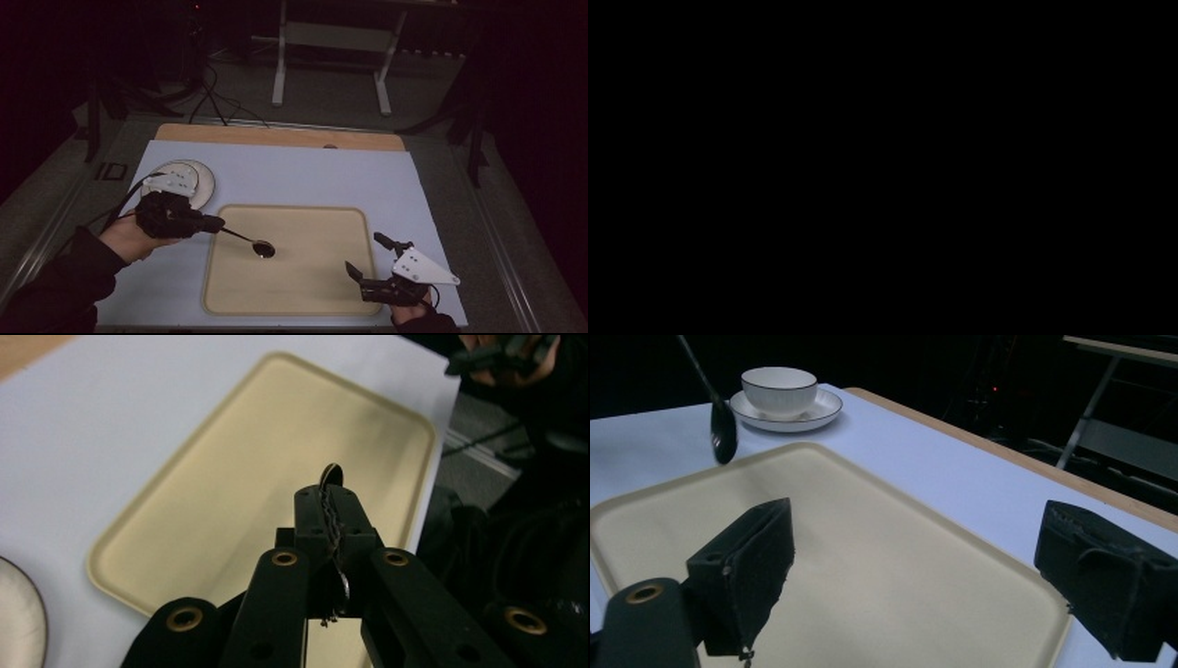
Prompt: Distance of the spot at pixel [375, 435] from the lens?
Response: It's about 40.5 cm away.

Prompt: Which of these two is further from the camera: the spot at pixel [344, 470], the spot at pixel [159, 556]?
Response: The spot at pixel [344, 470] is further.

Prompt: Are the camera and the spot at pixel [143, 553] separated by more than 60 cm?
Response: No.

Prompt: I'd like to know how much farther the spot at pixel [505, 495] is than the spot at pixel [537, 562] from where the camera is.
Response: 23.2 cm farther.

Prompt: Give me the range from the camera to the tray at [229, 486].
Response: It's 32.7 cm away.

